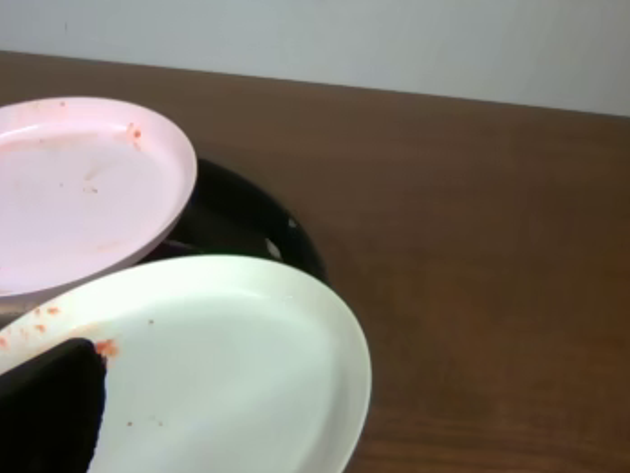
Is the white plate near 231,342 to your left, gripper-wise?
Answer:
yes
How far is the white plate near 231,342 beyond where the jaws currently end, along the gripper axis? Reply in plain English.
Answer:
The fingertips would draw level with the white plate near 231,342 after a forward move of 155 millimetres.
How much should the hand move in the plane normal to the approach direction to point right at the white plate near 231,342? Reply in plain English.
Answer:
To line the gripper up with the white plate near 231,342 in its own frame, it should move 76 millimetres left and 134 millimetres down.
